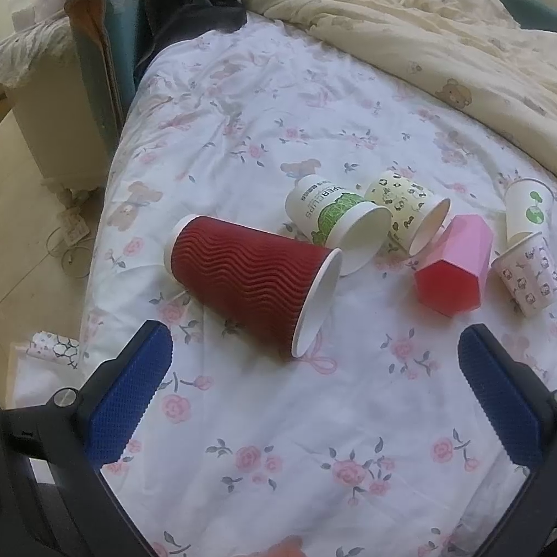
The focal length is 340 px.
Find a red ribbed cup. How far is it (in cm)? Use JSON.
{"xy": [271, 283], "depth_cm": 22.1}
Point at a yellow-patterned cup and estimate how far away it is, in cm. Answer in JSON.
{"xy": [417, 209], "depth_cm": 30.7}
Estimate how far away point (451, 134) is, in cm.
50.4
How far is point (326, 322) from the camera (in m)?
0.285
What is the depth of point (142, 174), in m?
0.344
